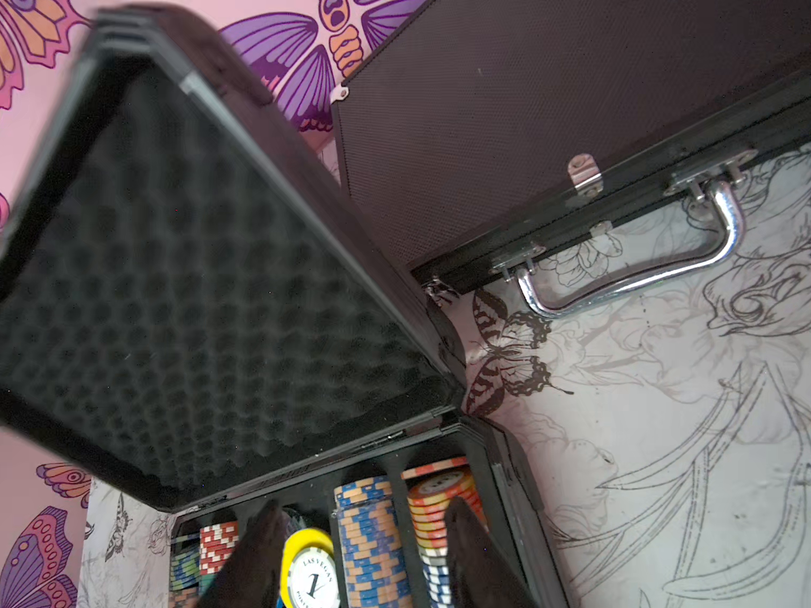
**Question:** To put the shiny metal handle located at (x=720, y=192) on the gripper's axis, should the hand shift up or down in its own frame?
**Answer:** Up.

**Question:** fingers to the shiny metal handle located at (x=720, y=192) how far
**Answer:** 21.4 centimetres.

